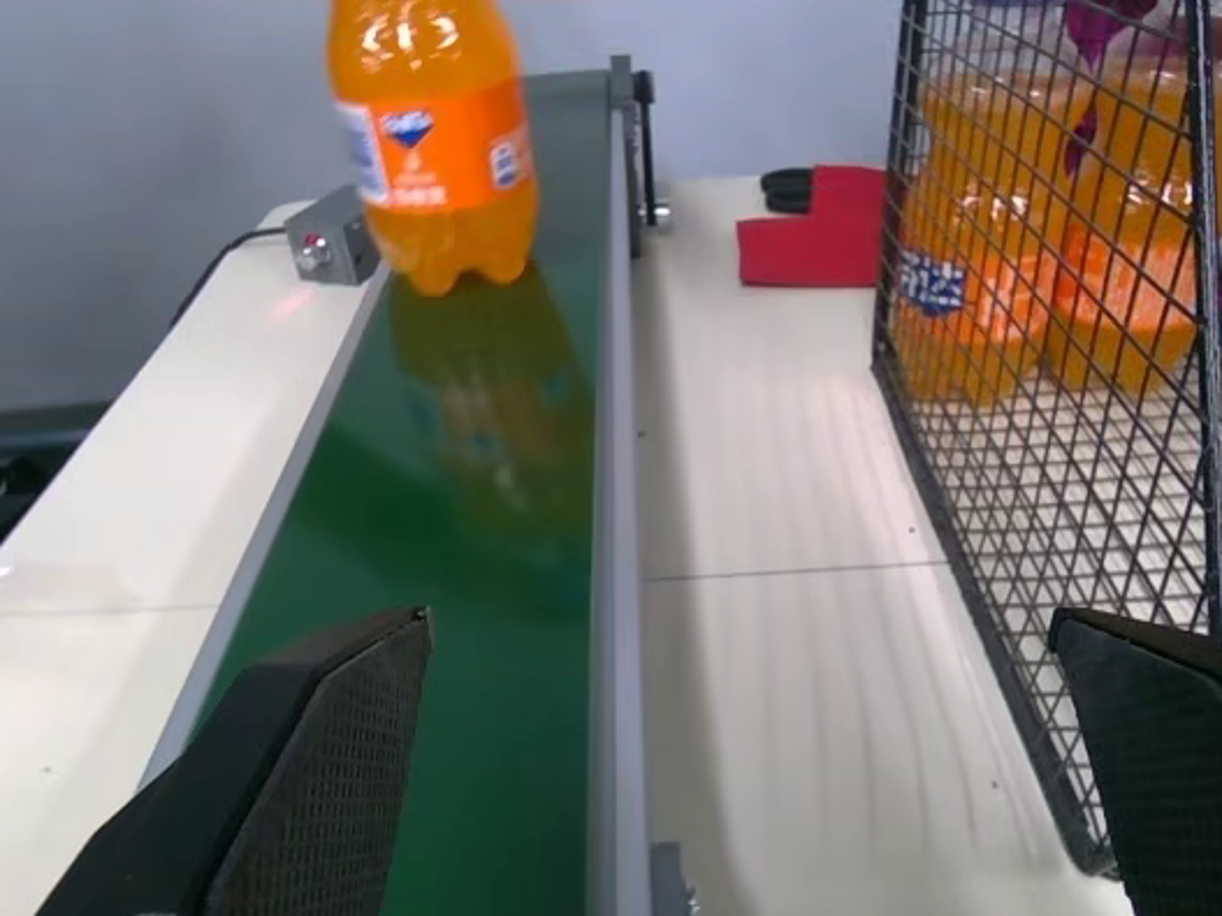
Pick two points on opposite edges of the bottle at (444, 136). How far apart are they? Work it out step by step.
True size ≈ 6.3 cm
Edge pixels: (355, 152), (527, 123)
Size in the image = sqrt((527 - 355)^2 + (152 - 123)^2) = 174 px
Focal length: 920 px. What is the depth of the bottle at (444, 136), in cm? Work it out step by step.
Depth = focal length * true size / size in the image = 920 * 6.3 / 174 = 33.3 cm
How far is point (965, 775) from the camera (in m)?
0.253
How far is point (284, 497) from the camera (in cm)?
25.3
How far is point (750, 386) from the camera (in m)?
0.413
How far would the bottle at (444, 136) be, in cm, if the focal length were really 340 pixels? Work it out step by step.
Depth = focal length * true size / size in the image = 340 * 6.3 / 174 = 12.3 cm
